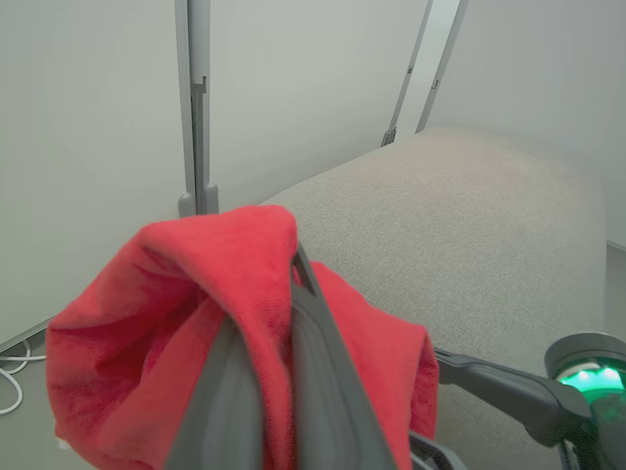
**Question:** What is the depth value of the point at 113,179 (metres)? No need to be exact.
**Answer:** Around 0.58 m

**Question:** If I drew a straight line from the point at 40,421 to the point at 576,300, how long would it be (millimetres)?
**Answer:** Around 889 mm

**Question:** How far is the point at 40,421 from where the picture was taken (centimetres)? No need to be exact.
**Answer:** Around 52 cm

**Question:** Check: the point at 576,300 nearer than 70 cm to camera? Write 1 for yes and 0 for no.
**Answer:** 1

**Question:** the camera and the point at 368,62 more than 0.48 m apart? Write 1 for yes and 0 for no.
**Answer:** 1

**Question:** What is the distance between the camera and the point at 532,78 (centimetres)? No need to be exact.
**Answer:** Around 115 cm

